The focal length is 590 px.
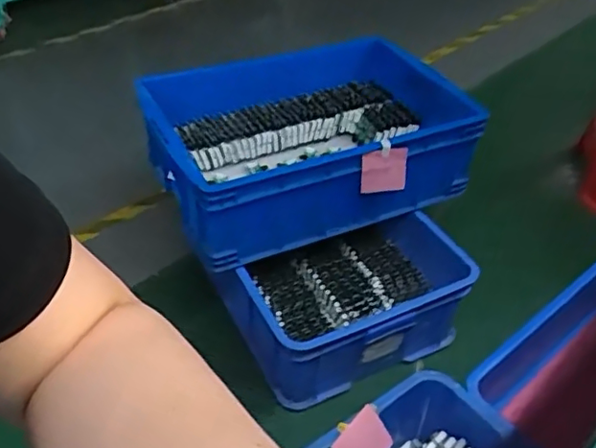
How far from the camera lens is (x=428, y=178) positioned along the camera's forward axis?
4.098 feet

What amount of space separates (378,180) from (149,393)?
0.91 meters

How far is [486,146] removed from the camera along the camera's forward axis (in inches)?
51.63

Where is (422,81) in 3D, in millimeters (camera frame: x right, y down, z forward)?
(296, -340, 1417)

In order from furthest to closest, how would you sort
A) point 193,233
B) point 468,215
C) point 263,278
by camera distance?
point 468,215
point 263,278
point 193,233

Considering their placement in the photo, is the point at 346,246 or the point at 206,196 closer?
the point at 206,196

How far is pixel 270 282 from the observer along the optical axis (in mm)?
1206

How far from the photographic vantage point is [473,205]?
133.1 centimetres

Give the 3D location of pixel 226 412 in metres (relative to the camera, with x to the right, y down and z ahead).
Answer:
(-0.030, 0.078, 0.247)

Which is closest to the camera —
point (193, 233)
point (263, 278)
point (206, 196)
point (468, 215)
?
point (206, 196)

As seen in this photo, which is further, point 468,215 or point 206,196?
point 468,215

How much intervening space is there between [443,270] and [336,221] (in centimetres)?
25.9

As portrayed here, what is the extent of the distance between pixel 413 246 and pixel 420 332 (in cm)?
21.1

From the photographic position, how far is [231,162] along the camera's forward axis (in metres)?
1.30

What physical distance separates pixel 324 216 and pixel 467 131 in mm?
354

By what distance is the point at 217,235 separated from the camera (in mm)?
1054

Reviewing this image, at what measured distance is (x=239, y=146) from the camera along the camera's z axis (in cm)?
129.4

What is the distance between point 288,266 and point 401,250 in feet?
0.83

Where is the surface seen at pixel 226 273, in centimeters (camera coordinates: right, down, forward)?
(-13.1, 9.1, 108.7)

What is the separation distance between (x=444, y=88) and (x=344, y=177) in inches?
17.43

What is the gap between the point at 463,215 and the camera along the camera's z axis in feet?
4.36

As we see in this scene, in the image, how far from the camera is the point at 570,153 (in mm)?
1811

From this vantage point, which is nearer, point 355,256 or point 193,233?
point 193,233
